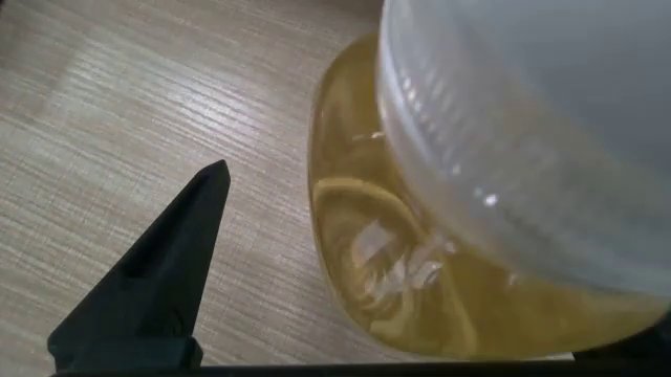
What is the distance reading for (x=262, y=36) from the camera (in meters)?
0.221

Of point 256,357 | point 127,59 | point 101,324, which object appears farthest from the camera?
point 127,59

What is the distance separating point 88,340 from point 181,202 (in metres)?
0.039

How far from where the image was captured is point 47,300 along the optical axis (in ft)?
0.621

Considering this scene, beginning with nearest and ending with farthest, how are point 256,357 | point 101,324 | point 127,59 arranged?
point 101,324 → point 256,357 → point 127,59

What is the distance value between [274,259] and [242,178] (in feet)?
0.165

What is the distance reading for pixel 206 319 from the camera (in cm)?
18.5

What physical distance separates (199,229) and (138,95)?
0.163 m

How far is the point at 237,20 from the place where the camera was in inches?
8.82

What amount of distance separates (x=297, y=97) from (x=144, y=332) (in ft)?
0.553

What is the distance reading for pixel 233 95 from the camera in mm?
213

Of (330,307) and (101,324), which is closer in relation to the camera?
(101,324)

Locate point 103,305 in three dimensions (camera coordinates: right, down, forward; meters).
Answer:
(-0.045, 0.023, 0.067)

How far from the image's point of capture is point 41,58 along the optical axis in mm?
221

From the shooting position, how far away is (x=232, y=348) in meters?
0.182

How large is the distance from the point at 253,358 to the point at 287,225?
7.2 cm

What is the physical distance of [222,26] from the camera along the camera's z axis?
22.3 centimetres

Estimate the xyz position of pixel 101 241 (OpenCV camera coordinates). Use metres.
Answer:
(-0.133, 0.030, 0.195)

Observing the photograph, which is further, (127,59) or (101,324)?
(127,59)

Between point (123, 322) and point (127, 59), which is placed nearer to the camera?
point (123, 322)

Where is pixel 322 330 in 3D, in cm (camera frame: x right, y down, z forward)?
(-0.6, 7.6, 18.4)

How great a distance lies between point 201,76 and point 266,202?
9.2 centimetres

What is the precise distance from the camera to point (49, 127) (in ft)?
0.690
